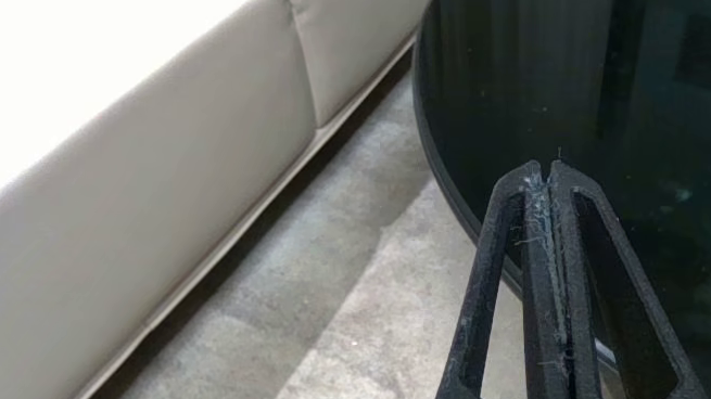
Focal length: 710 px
Checking: how far is the point at (316,329) from my camera right now?
The point at (316,329) is at a depth of 103.7 centimeters.
From the camera's point of view, which is nearer: the point at (274,293) or the point at (409,117)?
Of the point at (274,293) and the point at (409,117), nearest the camera position is the point at (274,293).
What's the camera's distance to the point at (618,67)?
The z-distance from the camera to the point at (618,67) is 63.3 centimeters.
Estimate the camera's range to the point at (354,175).
The depth of the point at (354,175) is 125.5 centimeters.
Work out which of the point at (292,103) and the point at (141,243) is closer to the camera.
When the point at (292,103) and the point at (141,243) are compared by distance to the camera, the closer is the point at (141,243).
The point at (409,117) from the point at (354,175), distance?
Straight-line distance, the point at (409,117) to the point at (354,175): 17.9 centimeters.
